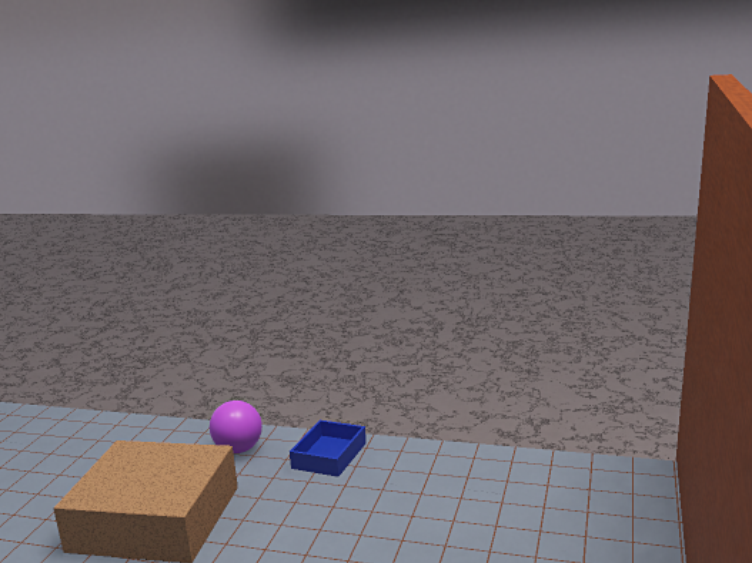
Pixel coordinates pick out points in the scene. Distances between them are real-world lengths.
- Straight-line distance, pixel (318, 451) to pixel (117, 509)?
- 28 centimetres.
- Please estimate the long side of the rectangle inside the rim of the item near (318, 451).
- 8 centimetres.
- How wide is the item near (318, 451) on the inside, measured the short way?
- 6 centimetres.
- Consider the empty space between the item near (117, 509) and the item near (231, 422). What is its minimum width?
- 6 centimetres.
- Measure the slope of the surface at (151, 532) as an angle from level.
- 90 deg.
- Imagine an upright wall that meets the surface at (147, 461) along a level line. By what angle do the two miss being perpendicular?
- 0 deg.
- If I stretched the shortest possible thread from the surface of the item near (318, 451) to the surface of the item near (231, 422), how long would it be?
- 5 centimetres.
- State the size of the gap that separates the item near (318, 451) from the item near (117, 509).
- 7 centimetres.
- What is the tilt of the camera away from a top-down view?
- 72 deg.
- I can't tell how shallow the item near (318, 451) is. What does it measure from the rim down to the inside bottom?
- 2 centimetres.
